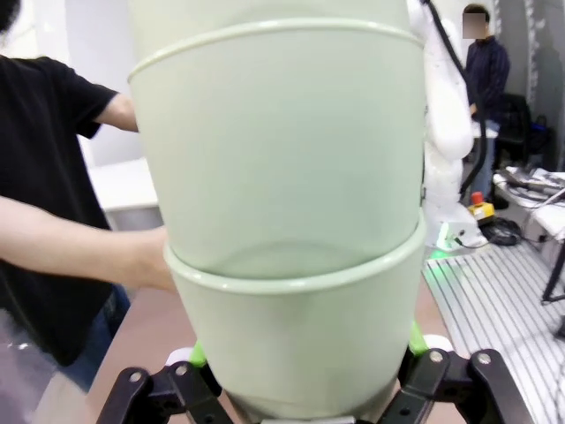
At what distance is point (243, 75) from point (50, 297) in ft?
2.160

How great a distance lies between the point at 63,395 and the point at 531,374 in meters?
2.065

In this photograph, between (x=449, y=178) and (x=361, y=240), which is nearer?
(x=361, y=240)

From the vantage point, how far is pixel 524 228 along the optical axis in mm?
885

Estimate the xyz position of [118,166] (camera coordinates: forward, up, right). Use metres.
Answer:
(1.532, 0.273, -0.881)

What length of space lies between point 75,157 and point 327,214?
2.264ft

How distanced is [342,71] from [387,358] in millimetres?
78

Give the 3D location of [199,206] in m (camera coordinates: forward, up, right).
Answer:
(0.065, 0.002, -0.017)

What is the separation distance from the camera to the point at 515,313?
623 millimetres

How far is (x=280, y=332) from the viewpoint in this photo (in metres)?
0.070

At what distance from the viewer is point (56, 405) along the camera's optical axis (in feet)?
4.028

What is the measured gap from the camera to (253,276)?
67mm

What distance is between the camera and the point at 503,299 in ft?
2.197

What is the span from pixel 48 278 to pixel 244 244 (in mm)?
636

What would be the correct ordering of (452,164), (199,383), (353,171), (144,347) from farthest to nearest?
(452,164) → (144,347) → (199,383) → (353,171)

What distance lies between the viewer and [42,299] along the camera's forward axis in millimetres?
478

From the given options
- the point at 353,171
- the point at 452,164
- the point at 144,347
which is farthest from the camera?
the point at 452,164

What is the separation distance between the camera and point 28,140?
42.7cm

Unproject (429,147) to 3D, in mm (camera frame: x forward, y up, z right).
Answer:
(804, 194, 398)

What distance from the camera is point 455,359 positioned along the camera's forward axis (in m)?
0.088

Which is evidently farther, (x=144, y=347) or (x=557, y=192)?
(x=557, y=192)

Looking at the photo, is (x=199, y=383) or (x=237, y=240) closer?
(x=237, y=240)
